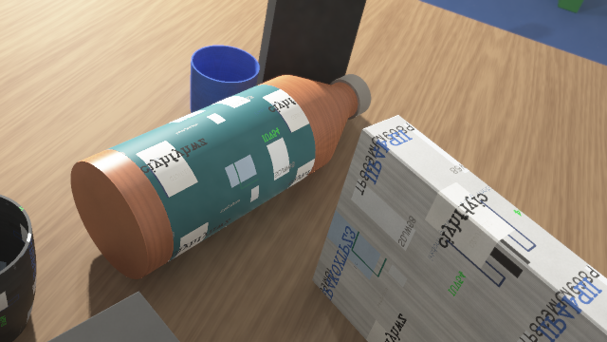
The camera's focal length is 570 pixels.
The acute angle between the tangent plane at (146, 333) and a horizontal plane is 0°.
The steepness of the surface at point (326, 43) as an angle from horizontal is 90°.
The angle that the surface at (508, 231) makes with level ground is 0°.
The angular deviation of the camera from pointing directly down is 49°.
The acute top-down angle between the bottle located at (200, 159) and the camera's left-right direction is 48°.
